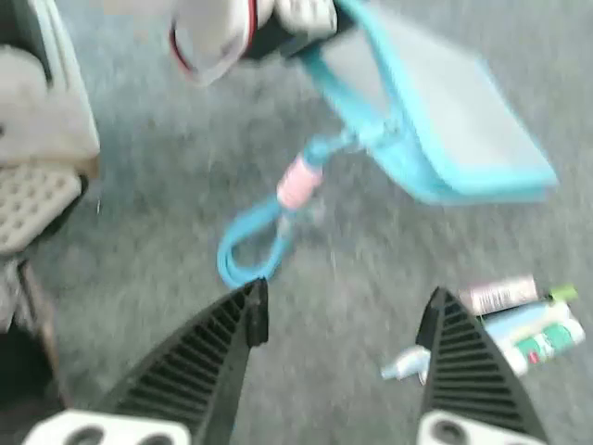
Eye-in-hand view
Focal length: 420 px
Tell me which of the spot at [154, 356] and the spot at [399, 127] sits nearer to the lens. The spot at [154, 356].
Give the 3D distance separating the spot at [279, 335] and the spot at [372, 253]. Approx. 8.9 cm.
Guess how far the spot at [63, 391] is from the lens. Approx. 24.2 cm.
depth from camera for the spot at [279, 335] Approx. 27.6 cm.
The spot at [453, 429] is how far from the camera? Approx. 7.4 cm.
In the actual world, the spot at [453, 429] is how far from the spot at [154, 356]? Approx. 6.3 cm.
Range to the spot at [372, 253]? Approx. 30.3 cm.
